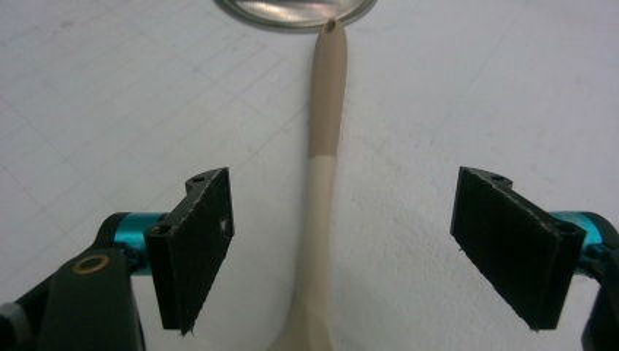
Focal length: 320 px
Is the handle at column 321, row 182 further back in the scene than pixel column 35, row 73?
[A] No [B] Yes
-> A
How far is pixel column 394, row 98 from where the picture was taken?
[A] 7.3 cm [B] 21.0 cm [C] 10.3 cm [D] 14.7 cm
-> B
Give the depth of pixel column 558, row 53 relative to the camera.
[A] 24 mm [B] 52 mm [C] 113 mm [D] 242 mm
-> D
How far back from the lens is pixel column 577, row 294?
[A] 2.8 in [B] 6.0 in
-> B
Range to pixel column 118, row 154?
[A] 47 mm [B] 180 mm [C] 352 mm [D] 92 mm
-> B
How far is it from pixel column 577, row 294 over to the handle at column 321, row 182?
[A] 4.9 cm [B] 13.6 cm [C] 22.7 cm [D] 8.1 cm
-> B
